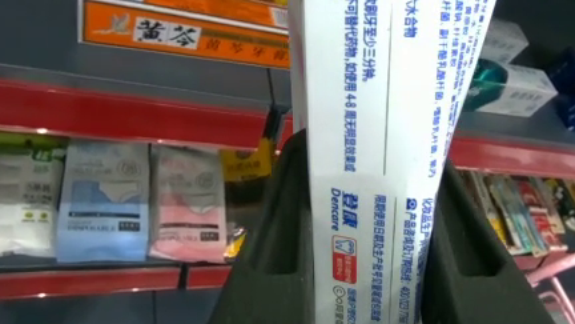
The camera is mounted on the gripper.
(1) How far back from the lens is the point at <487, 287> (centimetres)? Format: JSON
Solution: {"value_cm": 7.4}
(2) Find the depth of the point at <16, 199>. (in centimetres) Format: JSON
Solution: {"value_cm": 65.8}
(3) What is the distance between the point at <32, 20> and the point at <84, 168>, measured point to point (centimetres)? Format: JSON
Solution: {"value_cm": 38.3}
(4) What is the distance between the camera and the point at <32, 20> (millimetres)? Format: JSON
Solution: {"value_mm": 351}
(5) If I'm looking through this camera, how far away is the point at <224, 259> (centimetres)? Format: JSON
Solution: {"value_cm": 72.4}
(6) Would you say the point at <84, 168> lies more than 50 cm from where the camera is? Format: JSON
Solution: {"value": true}
